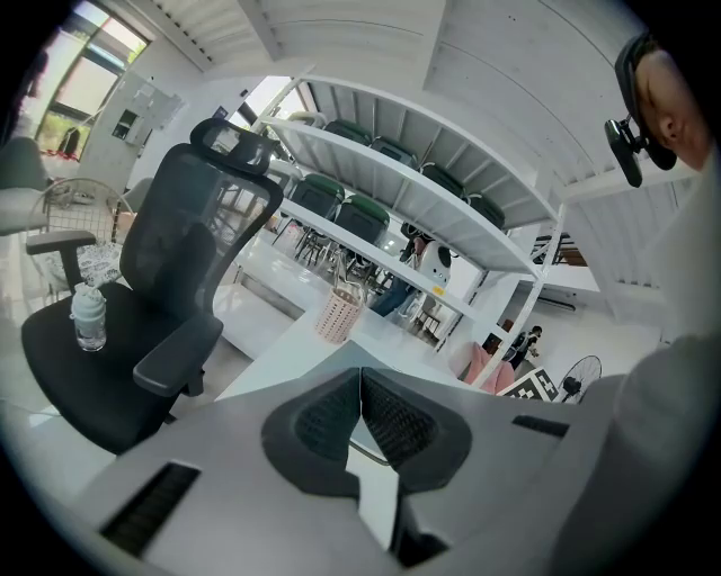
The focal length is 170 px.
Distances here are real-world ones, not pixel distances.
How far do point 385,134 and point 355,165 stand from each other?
47.8 centimetres

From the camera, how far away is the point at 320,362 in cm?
26.5

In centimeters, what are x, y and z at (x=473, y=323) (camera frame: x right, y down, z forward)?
(98.5, 33.0, 131.6)

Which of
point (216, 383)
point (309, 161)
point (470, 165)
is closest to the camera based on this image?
point (216, 383)

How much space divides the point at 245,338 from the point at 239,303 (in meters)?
0.435

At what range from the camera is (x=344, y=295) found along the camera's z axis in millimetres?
380

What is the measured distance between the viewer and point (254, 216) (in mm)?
477

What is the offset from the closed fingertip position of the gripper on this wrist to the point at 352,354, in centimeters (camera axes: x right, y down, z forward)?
(-2.8, 9.1, 22.8)

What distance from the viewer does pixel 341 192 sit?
3.186 ft

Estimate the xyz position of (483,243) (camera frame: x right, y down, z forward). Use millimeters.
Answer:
(796, -277, 949)

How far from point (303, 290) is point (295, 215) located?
47.5 centimetres

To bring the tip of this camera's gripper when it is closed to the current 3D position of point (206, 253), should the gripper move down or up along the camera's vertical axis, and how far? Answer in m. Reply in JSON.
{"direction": "up", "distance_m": 0.158}

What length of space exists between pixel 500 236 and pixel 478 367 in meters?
1.114

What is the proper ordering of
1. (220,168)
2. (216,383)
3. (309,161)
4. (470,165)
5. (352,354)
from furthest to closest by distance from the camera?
1. (309,161)
2. (470,165)
3. (216,383)
4. (220,168)
5. (352,354)

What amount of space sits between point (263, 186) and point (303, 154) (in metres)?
0.915

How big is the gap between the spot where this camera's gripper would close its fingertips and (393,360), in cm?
38.0

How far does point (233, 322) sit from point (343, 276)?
1140 millimetres

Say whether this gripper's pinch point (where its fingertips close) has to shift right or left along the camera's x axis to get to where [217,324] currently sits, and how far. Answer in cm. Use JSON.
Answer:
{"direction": "left", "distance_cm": 37.4}

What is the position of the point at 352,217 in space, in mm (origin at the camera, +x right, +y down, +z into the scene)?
(-55, -398, 945)

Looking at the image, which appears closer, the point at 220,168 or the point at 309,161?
the point at 220,168

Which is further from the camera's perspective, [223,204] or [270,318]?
[270,318]

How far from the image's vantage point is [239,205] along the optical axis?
1.486ft

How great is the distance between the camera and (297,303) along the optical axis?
85.9 centimetres

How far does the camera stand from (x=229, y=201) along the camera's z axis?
43.8cm

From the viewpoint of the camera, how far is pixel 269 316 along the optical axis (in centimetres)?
139.4

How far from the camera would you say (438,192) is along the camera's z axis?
75.0cm

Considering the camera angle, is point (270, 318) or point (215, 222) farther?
point (270, 318)
